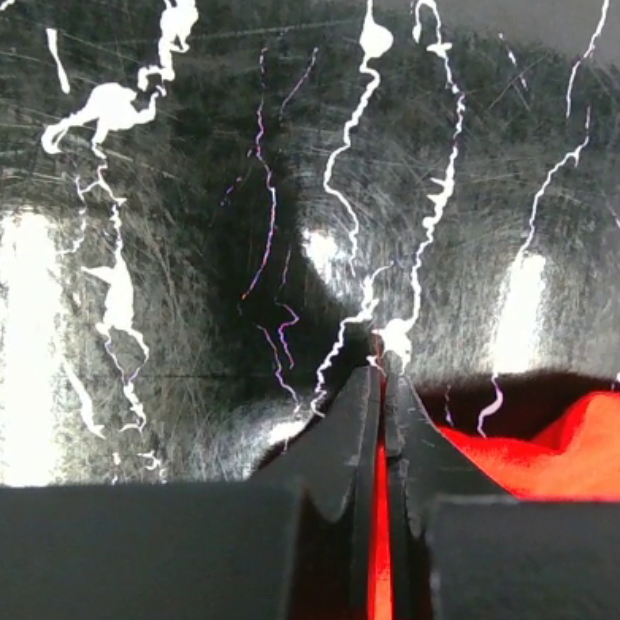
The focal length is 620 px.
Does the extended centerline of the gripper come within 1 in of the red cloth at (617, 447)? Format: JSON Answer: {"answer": false}
